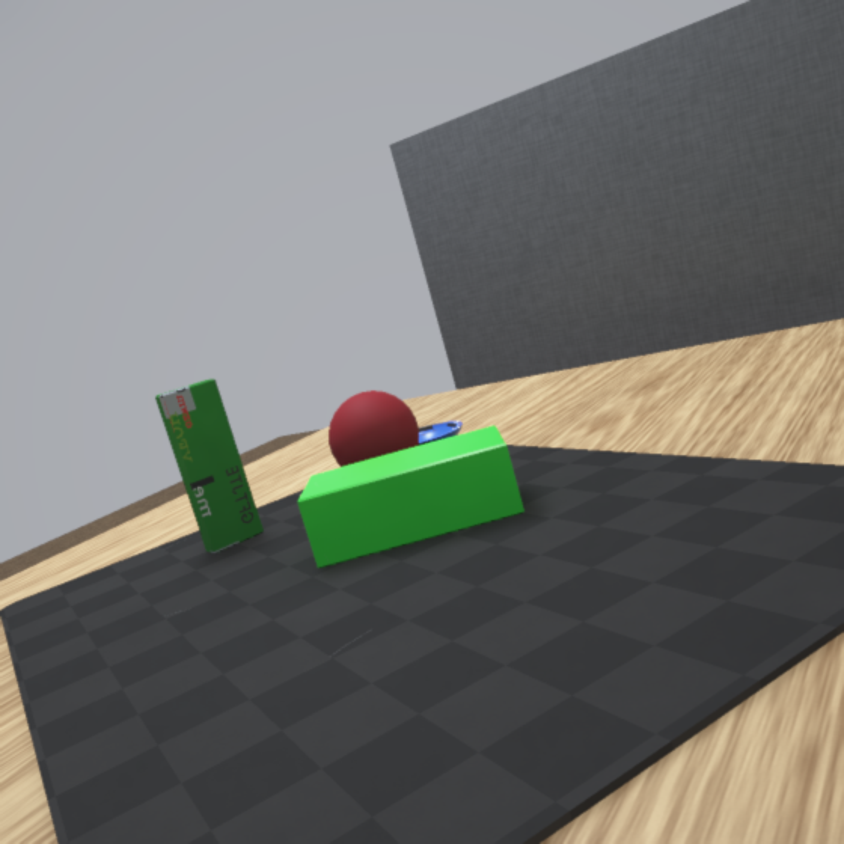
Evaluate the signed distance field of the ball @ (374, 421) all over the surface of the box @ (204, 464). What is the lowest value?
5 cm.
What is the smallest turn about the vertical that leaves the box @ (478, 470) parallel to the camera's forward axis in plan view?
88°.
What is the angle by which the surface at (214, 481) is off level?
90°.
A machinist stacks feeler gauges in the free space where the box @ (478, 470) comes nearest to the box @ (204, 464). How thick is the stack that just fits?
6 cm.
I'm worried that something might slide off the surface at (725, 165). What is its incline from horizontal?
90°.
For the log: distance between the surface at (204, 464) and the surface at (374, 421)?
9 cm.
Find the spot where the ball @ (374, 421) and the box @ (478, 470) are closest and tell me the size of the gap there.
6 cm.
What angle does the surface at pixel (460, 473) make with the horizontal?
90°.
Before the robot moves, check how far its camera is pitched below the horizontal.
9°.
